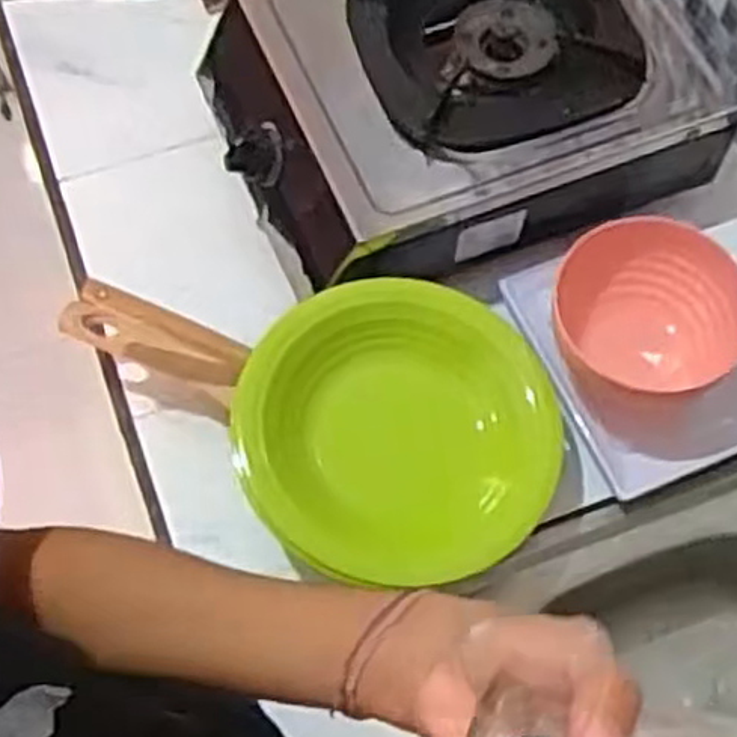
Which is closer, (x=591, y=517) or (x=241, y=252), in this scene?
(x=591, y=517)

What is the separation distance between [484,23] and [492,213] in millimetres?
170

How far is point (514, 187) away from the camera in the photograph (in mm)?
807

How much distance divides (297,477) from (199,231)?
29.7 cm

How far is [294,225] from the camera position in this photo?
0.887 m

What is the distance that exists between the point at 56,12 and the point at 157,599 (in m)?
0.698

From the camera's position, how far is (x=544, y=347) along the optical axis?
2.782 feet

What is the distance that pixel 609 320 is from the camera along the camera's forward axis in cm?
82.6

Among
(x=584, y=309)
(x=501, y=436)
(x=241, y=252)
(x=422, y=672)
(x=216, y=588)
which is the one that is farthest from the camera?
(x=241, y=252)

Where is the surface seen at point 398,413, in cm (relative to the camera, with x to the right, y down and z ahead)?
(2.2, 3.3, 75.1)

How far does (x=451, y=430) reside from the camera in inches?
29.24

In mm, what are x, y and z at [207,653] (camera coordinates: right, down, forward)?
(-71, 125, 453)

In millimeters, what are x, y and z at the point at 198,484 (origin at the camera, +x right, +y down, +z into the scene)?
(-134, 92, 820)

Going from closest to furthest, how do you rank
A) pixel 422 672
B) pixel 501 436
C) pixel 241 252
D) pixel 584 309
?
pixel 422 672 → pixel 501 436 → pixel 584 309 → pixel 241 252

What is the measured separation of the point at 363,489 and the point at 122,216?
359 millimetres

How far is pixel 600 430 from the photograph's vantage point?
799 millimetres

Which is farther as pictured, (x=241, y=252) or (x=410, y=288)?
(x=241, y=252)

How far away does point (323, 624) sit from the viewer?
438mm

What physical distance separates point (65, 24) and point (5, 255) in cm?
114.3

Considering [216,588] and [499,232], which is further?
[499,232]

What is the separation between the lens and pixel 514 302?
0.851 m

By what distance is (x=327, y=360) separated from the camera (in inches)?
30.07

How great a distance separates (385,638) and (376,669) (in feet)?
0.043
